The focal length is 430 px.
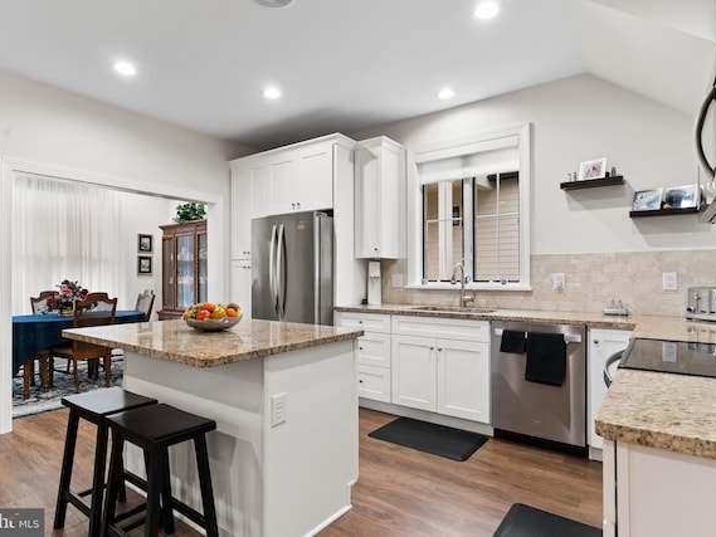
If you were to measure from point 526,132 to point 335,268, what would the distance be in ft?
6.51

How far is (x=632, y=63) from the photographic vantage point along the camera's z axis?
8.55ft

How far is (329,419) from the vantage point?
2059mm

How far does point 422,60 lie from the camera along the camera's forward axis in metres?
3.06

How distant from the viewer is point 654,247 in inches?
117

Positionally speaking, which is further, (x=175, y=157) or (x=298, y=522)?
(x=175, y=157)

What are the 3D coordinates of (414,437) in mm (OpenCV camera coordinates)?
(413, 1231, 3121)

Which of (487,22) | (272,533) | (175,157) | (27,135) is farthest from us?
(175,157)

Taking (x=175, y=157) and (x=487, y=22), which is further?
(x=175, y=157)

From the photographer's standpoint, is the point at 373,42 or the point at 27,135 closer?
the point at 373,42

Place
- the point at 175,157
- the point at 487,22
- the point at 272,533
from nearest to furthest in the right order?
the point at 272,533 < the point at 487,22 < the point at 175,157

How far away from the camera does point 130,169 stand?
3.96 m

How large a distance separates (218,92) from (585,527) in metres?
3.83

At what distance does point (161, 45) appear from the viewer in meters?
2.85

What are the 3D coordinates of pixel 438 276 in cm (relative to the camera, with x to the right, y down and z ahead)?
(77, 7, 411)

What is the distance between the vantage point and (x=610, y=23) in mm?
2299

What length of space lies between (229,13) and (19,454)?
10.2ft

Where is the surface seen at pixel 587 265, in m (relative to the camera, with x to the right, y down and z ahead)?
(1.73, -0.02, 3.22)

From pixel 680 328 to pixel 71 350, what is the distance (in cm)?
511

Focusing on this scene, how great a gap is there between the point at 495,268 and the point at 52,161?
3.77m

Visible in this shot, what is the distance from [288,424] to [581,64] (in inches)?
124

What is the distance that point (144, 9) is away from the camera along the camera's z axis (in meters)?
2.46

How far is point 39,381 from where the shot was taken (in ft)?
16.0
